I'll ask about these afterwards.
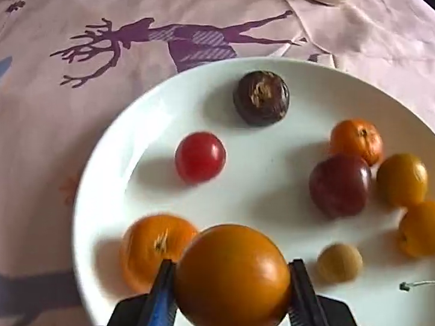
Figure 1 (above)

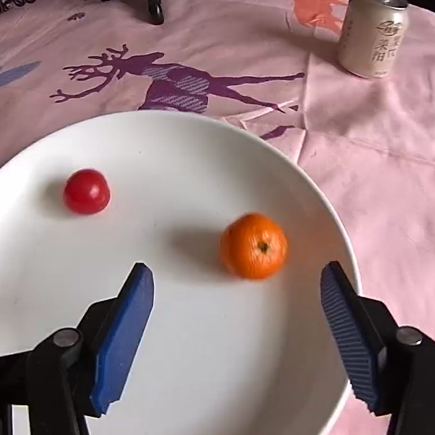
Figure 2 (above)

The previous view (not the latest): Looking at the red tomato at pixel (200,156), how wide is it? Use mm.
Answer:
32 millimeters
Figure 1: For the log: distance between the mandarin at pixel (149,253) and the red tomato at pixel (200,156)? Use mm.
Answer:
70 millimeters
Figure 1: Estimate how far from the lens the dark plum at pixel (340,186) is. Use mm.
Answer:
209 millimeters
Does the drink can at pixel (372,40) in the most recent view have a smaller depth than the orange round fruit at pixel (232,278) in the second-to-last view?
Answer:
no
